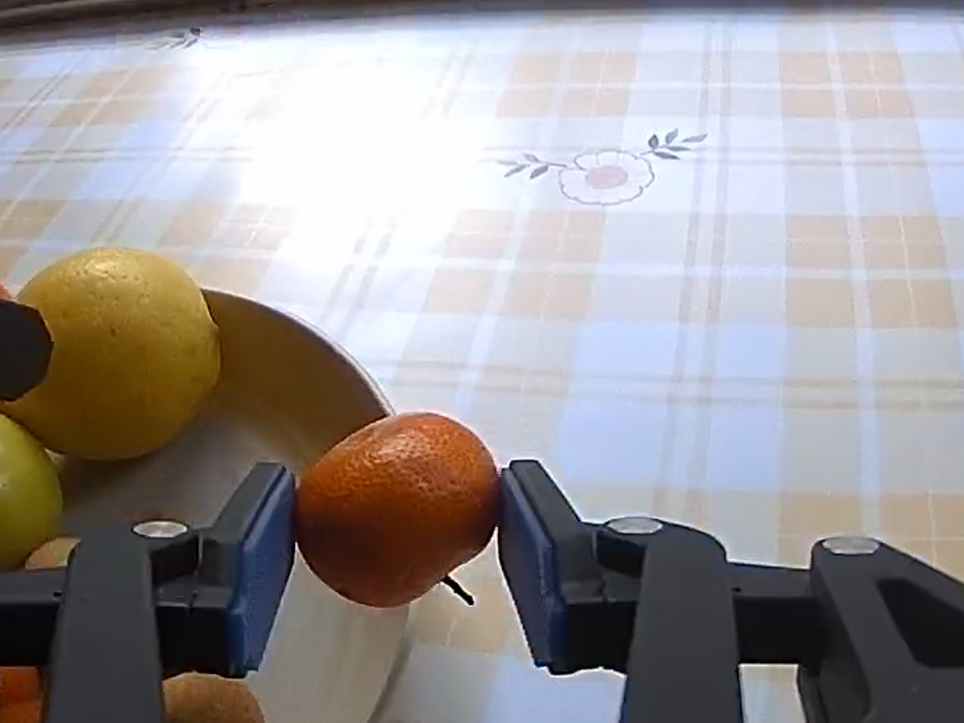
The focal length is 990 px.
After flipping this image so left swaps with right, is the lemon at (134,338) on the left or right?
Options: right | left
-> right
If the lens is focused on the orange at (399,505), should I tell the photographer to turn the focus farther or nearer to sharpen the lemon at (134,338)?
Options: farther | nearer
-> farther
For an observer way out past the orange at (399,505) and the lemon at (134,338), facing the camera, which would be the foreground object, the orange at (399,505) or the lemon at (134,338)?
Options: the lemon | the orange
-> the lemon
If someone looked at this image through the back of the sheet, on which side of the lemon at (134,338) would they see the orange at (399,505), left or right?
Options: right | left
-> left
